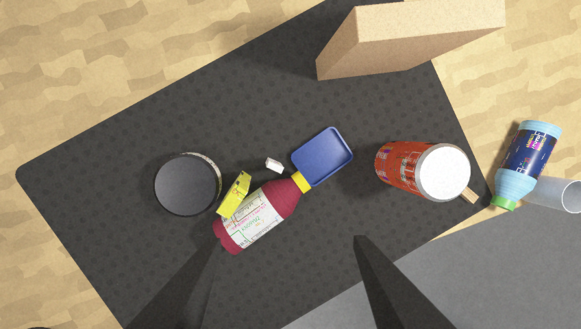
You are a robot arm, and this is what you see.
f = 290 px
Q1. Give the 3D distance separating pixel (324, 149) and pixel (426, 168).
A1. 0.148 m

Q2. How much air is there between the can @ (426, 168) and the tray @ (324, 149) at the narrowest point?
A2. 0.036 m

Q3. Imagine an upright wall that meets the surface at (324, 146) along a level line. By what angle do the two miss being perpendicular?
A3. 0°

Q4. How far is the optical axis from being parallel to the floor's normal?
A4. 8°

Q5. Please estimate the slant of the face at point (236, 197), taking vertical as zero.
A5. 90°

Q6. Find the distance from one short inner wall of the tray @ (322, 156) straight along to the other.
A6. 0.073 m

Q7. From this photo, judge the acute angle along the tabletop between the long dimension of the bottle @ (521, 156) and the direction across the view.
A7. 66°

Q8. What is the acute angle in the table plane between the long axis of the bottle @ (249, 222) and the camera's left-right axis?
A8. 36°

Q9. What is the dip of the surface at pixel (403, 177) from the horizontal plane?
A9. 90°

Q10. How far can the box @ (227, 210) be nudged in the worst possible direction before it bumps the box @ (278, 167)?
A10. 0.029 m

